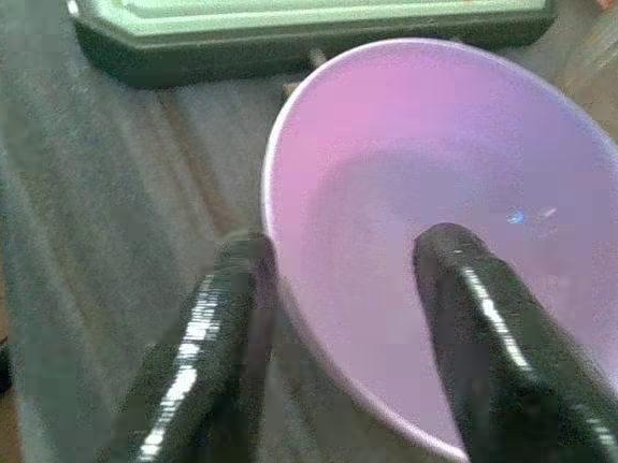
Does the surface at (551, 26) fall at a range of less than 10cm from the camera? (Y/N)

N

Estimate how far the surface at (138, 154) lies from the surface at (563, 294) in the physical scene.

That's roughly 17.6cm.

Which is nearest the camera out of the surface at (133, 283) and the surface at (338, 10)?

The surface at (133, 283) is nearer.

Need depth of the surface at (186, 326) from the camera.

The surface at (186, 326) sits about 6.6cm away.

